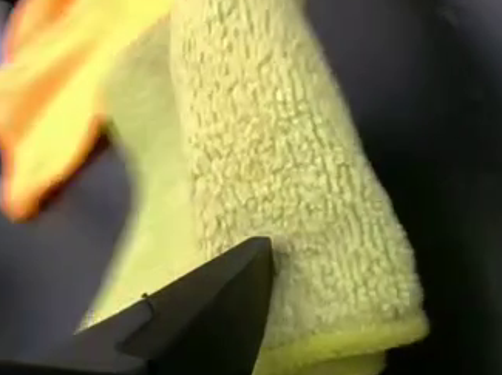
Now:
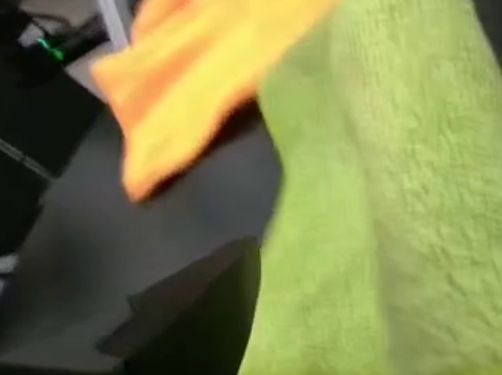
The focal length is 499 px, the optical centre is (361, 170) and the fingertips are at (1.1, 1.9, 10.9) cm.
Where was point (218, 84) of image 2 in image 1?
[95, 93]
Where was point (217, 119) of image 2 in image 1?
[93, 129]
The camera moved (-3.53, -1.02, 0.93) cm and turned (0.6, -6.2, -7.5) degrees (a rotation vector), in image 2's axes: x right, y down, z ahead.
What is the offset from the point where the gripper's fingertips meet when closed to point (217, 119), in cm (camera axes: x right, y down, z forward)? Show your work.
Match in image 1: (93, 129)
Lens distortion: small
With the camera's turn undone = (93, 129) rotated by (-0.6, 6.2, 7.5) degrees = (166, 107)
Shift in x = 166 − 217 = -51 px
Pixels from centre = 166 − 361 = -195 px
Depth = (focal length × move right − pixels from centre × move ahead) / shift = (499 × (-3.53) − (-195) × 0.93) / (-51) = (-1761.47 − (-181.35)) / (-51) = -1580.12 / (-51) = 31.0 cm
Right of the camera = (x − centre x) × depth / focal length = (217 − 361) × 31.0 / 499 = -8.9 cm
Down from the camera = (y − centre y) × depth / focal length = (119 − 170) × 31.0 / 499 = -3.2 cm
From the fingertips = (right, down, depth) − fingertips = (-8.9, -3.2, 31.0) − (1.1, 1.9, 10.9) = (-10.0, -5.1, 20.1) cm
Is that point where the fingertips would close? no
